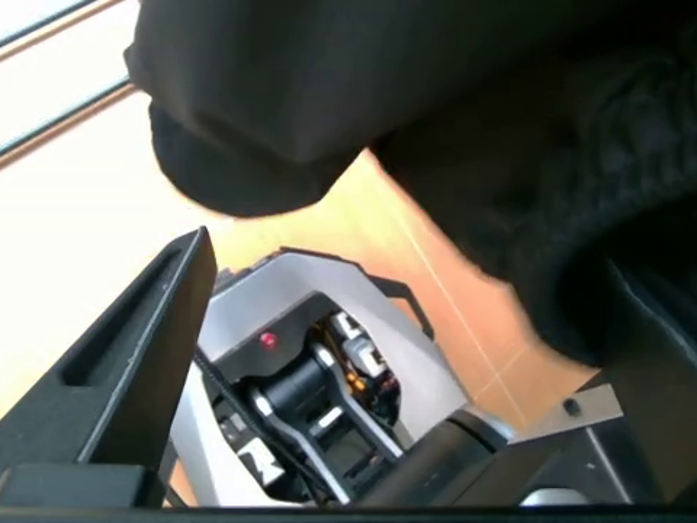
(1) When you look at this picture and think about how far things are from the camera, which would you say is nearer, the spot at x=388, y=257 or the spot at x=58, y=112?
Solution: Should be the spot at x=58, y=112.
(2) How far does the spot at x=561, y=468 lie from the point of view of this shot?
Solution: Its depth is about 30.5 cm.
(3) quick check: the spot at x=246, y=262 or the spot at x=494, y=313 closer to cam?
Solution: Should be the spot at x=246, y=262.
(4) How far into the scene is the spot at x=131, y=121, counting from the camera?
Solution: That's 99.1 cm.
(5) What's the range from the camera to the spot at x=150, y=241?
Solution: 101.4 cm from the camera.
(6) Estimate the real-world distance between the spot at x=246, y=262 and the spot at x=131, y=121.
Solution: Around 38.1 cm, point to point.
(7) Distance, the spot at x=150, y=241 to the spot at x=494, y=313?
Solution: roughly 93.6 cm
